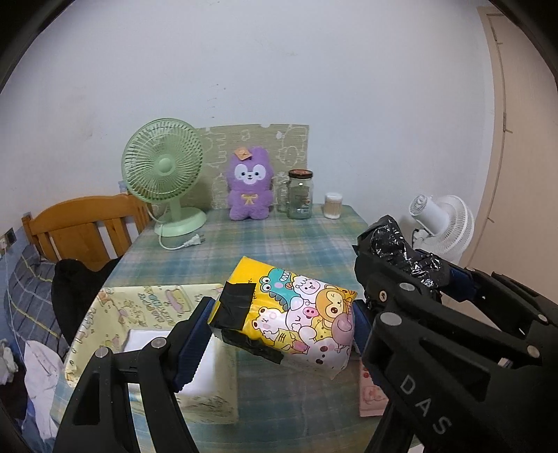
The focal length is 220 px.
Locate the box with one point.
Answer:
[153, 307]

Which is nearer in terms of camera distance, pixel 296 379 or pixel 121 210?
pixel 296 379

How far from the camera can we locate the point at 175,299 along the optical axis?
0.25 metres

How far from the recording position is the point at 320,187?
726 millimetres

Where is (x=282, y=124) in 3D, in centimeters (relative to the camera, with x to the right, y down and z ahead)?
(0.5, -37.4, 59.9)

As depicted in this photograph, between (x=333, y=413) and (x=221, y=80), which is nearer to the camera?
(x=333, y=413)

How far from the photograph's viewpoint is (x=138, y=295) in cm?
23.9

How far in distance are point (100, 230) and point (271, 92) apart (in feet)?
2.75

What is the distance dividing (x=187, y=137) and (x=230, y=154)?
21.1 cm

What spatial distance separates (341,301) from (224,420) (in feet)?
0.62

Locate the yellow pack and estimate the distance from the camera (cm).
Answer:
(289, 313), 10.4 cm

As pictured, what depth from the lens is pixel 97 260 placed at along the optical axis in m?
0.71

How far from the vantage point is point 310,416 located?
194 millimetres

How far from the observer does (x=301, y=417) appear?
0.632 feet

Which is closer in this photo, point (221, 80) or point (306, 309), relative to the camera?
point (306, 309)

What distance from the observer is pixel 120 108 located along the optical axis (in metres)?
0.46

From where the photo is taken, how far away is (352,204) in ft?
2.54

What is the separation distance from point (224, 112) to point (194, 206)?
0.33 metres

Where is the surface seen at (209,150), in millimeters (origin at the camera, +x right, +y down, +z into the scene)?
(-226, -296, 609)
